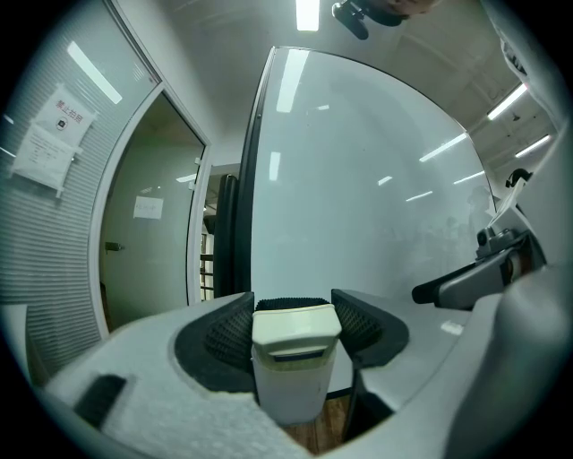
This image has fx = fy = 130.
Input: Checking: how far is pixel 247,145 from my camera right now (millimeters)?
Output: approximately 162 mm
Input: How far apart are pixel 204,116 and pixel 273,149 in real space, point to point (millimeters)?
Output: approximately 1838 mm
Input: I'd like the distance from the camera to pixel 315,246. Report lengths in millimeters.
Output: approximately 154 mm
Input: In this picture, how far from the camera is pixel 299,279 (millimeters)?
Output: approximately 146 mm
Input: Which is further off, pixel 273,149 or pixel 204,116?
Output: pixel 204,116
